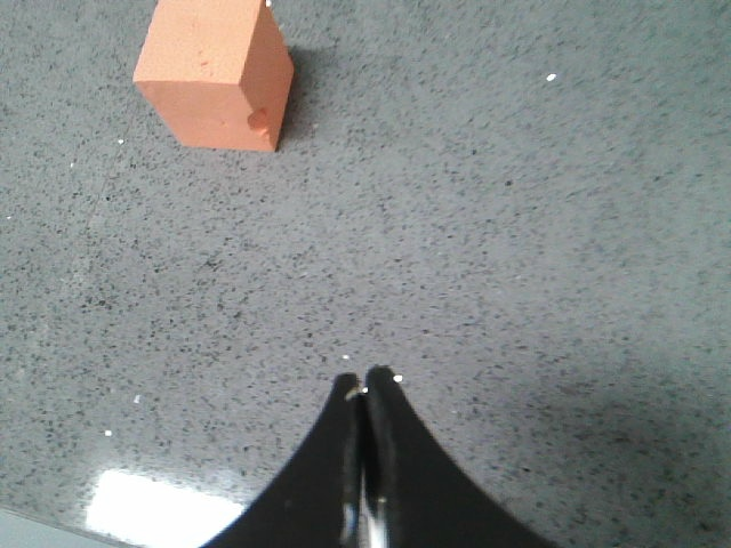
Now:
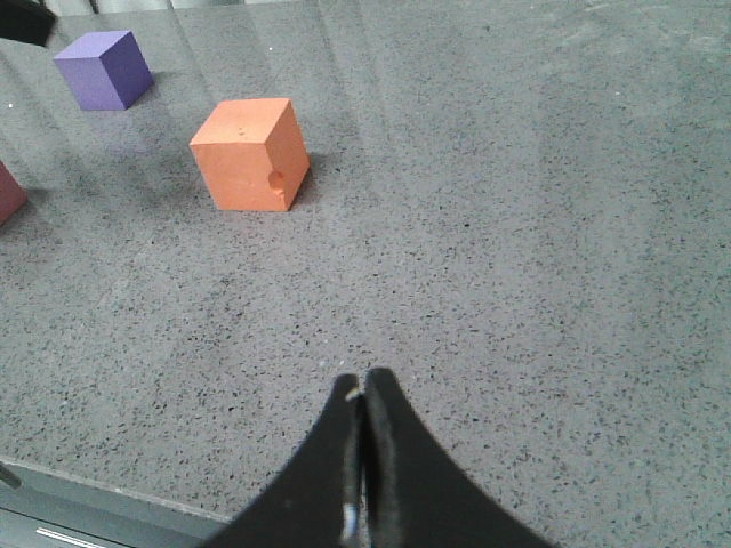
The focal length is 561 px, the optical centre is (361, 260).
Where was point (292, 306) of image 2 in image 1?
[300, 305]
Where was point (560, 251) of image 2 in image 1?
[626, 230]
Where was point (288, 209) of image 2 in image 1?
[275, 149]
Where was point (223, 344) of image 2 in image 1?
[223, 358]
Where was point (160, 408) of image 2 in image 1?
[165, 446]
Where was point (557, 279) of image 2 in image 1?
[622, 273]
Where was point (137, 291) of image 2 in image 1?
[104, 276]
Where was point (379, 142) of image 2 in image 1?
[384, 30]
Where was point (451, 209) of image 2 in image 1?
[488, 155]
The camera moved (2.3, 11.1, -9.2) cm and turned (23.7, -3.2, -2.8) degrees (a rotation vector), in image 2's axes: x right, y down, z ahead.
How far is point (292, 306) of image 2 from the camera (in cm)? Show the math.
In image 1: (300, 305)
Lens distortion: small
Corrected for the turn = (300, 305) rotated by (-23.7, 3.2, 2.8) degrees = (318, 558)
Parallax in y = 558 − 306 = 252 px
Pixels from centre = 558 − 260 = 298 px
Depth = (focal length × move down − pixels from centre × move ahead) ÷ parallax = (561 × 11.1 − 298 × (-9.2)) ÷ 252 = (6227.1 − (-2741.6)) ÷ 252 = 8968.7 ÷ 252 = 35.6 cm
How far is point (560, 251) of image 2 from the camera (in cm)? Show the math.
In image 1: (626, 230)
Lens distortion: small
Corrected for the turn = (626, 230) rotated by (-23.7, 3.2, 2.8) degrees = (682, 490)
Parallax in y = 490 − 251 = 239 px
Pixels from centre = 490 − 260 = 230 px
Depth = (focal length × move down − pixels from centre × move ahead) ÷ parallax = (561 × 11.1 − 230 × (-9.2)) ÷ 239 = (6227.1 − (-2116)) ÷ 239 = 8343.1 ÷ 239 = 34.9 cm
